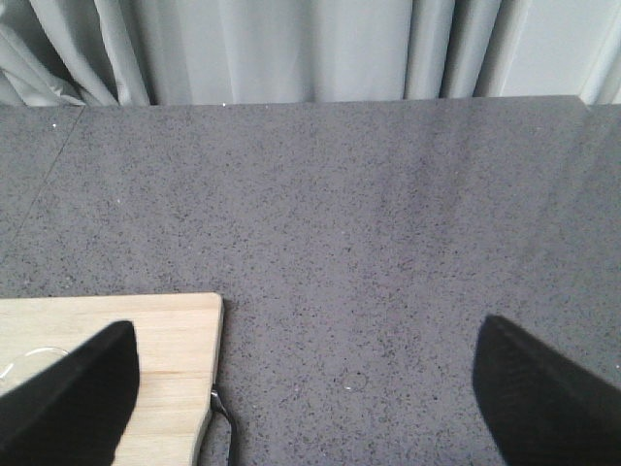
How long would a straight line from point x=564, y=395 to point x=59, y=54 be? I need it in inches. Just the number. 25.9
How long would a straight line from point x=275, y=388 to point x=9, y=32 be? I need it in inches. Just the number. 19.8
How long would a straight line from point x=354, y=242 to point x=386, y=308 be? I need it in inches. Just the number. 3.2
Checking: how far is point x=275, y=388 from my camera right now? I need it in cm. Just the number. 36.8
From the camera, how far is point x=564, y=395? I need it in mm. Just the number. 84
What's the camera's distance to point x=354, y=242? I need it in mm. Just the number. 474
